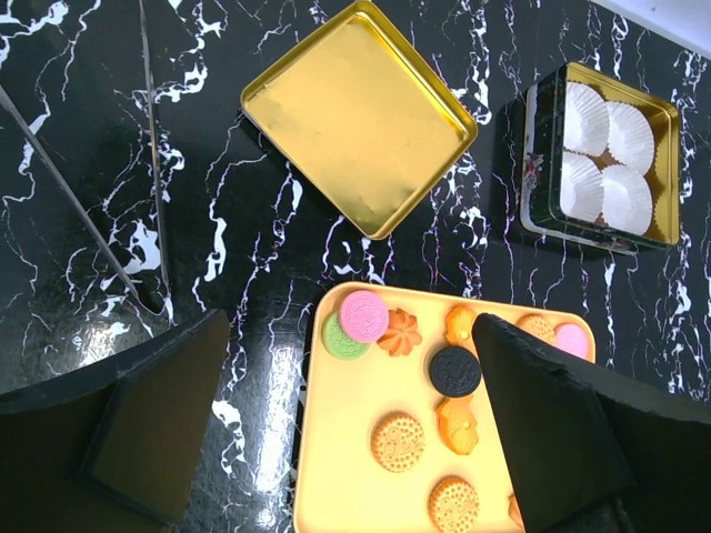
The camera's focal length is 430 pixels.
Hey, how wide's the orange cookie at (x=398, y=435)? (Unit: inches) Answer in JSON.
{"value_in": 1.9}
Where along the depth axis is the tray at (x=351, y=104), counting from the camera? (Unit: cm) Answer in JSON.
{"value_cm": 40.3}
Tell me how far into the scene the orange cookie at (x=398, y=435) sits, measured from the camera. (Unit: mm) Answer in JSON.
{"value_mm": 370}
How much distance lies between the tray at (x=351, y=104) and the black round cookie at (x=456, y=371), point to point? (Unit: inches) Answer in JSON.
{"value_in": 10.3}
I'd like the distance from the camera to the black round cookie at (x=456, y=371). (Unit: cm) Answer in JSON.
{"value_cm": 38.7}
